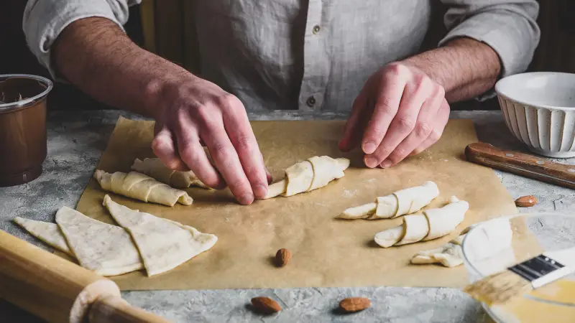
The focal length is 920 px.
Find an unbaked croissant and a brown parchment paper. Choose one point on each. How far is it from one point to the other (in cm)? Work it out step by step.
Unbaked croissant: at (394, 203), depth: about 85.1 cm
Brown parchment paper: at (307, 214), depth: about 86.1 cm
Offset in the image plane: about 8.2 cm
Depth offset = 86.1 - 85.1 = 1.0 cm
Total distance = sqrt(offset in the image plane^2 + depth offset^2) = sqrt(8.2^2 + 1.0^2) = 8.3 cm
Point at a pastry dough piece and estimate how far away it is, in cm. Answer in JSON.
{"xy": [159, 238], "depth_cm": 80.7}
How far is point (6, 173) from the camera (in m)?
0.901
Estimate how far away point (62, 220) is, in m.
0.838
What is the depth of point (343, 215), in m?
0.847
